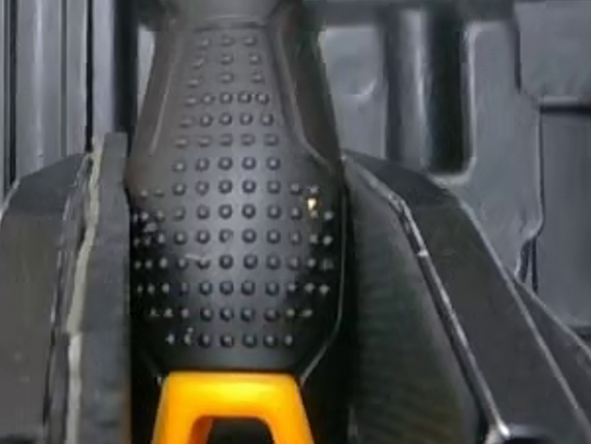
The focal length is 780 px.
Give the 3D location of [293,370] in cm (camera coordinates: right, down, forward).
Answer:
(0.0, 1.4, 7.8)

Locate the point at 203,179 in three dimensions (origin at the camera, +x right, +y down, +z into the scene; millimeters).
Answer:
(-10, -4, 79)

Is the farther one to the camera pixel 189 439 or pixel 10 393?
pixel 189 439

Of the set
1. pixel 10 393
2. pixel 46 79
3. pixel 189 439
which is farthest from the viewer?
pixel 46 79

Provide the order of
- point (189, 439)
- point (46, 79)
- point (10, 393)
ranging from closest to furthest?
point (10, 393)
point (189, 439)
point (46, 79)

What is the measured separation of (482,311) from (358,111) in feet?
0.20

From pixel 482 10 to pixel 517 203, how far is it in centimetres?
3.1

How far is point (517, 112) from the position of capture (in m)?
0.12

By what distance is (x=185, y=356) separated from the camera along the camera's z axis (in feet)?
0.25

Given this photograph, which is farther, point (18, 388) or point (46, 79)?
point (46, 79)

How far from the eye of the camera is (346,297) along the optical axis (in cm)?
8.2

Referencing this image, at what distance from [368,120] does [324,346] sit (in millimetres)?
51

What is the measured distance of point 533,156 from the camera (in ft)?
0.41

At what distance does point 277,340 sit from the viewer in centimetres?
7.8

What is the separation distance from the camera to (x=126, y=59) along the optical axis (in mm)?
111

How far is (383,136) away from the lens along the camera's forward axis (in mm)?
122

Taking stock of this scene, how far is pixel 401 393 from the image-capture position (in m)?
0.07

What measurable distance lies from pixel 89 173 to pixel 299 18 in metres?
0.03

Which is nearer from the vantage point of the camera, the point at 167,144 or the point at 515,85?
the point at 167,144

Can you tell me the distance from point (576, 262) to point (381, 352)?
6.4cm

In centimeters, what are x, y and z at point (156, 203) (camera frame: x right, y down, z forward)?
(-1.4, -0.2, 7.9)

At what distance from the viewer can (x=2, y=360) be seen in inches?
2.25
